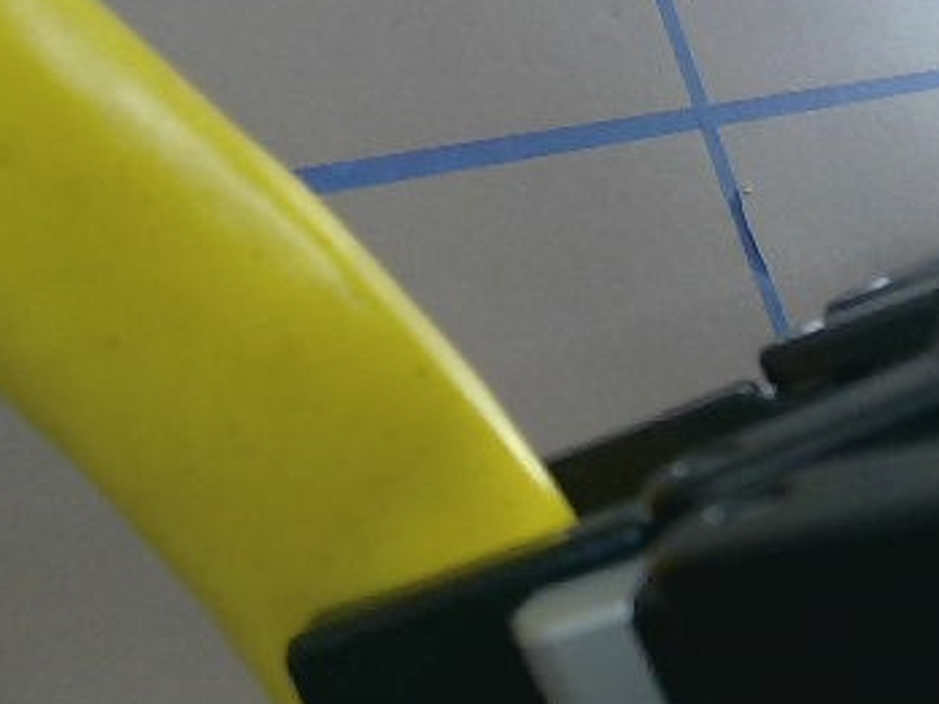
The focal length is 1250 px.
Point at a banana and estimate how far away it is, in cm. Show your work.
Position in the image: (133, 273)
Edge pixels: (122, 510), (408, 302)
Size in pixels = sqrt((408 - 122)^2 + (510 - 302)^2) = 354 px
True size ≈ 3.5 cm
Depth = focal length * true size / size in pixels = 1250 * 3.5 / 354 = 12.4 cm
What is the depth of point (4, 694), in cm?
32.6
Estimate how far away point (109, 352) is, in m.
0.115
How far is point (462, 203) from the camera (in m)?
0.462
